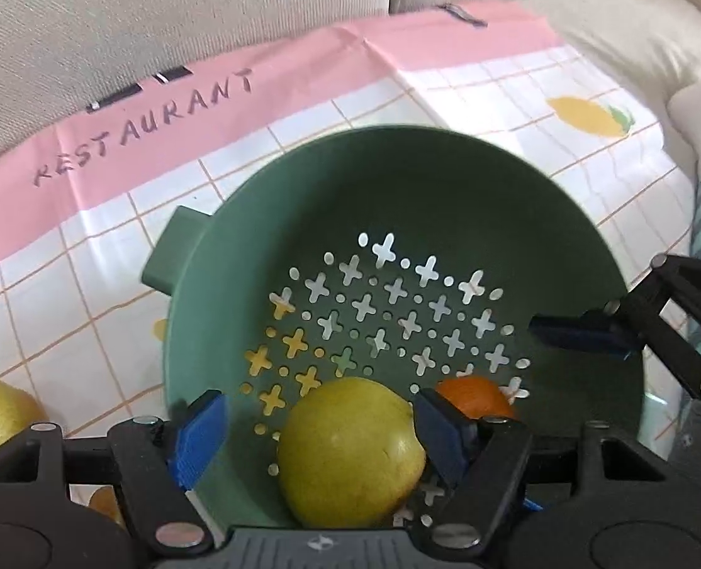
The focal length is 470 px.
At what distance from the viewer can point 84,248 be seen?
0.237 m

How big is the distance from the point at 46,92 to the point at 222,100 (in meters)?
0.138

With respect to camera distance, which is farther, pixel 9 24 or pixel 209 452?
pixel 9 24

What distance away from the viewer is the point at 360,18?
0.385 meters

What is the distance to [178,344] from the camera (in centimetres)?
15.1

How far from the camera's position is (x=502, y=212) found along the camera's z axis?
0.222 metres

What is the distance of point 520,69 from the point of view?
35.4 cm

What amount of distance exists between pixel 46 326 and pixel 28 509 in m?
0.198

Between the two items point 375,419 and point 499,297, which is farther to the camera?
point 499,297

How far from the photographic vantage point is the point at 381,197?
0.228 metres

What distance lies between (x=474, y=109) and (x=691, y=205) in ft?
0.711

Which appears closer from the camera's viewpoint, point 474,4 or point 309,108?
point 309,108

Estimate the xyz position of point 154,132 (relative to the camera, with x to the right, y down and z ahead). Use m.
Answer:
(-0.127, -0.101, 0.278)

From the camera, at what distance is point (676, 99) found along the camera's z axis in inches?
15.62

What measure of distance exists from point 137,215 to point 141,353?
0.274 ft

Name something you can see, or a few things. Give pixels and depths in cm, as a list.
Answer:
- orange [475, 399]: 20.5 cm
- yellow-green pear [349, 459]: 16.9 cm
- cloth [3, 276]: 22.4 cm
- green colander [443, 182]: 22.0 cm

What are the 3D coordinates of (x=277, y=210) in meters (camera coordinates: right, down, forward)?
(-0.031, -0.032, 0.197)

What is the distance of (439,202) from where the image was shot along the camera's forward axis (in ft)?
0.760
